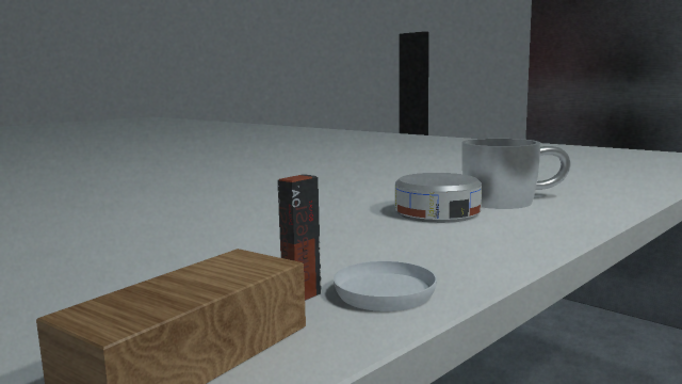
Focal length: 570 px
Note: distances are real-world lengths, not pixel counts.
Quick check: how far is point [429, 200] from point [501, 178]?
3.7 inches
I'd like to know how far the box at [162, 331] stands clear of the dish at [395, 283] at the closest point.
1.4 inches
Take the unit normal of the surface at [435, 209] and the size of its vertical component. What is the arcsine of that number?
0°
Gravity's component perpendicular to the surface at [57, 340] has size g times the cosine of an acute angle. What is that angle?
90°
